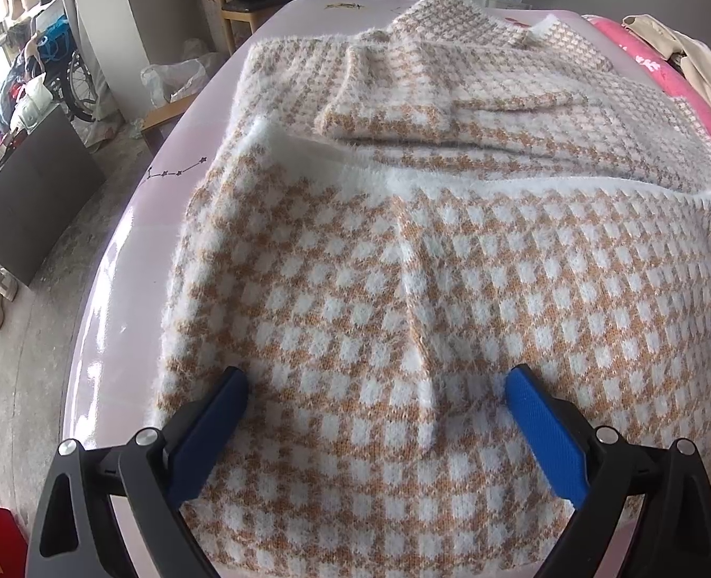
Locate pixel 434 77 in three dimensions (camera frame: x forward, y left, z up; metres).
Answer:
(0.169, -0.048, 0.134)

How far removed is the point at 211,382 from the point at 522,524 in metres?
0.12

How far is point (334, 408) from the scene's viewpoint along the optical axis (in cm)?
10.5

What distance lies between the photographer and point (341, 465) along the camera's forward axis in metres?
0.10

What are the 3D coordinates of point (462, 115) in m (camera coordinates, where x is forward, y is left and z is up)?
(0.146, -0.055, 0.091)

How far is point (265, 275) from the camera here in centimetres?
12.3

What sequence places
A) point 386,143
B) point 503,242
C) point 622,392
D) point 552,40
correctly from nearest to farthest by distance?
point 622,392 < point 503,242 < point 386,143 < point 552,40

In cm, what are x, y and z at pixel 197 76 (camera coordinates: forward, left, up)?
(96.3, 63.8, 81.9)

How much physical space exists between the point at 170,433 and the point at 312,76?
0.755ft

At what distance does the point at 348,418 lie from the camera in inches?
4.06

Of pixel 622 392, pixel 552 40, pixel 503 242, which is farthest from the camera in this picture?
pixel 552 40

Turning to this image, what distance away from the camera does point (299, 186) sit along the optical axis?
5.34 inches

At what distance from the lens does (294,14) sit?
0.35 m

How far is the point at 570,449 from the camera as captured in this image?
0.196 ft

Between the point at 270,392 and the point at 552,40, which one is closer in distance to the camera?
the point at 270,392

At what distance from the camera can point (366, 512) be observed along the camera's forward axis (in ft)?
0.29

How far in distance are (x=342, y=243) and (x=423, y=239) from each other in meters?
0.03

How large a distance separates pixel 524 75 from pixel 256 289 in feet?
0.74

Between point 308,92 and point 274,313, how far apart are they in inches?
6.25

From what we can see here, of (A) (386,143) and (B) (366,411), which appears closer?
(B) (366,411)

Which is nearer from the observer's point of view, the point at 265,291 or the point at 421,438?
the point at 421,438

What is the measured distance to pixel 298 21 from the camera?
0.33 metres

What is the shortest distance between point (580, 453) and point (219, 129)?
0.27 m
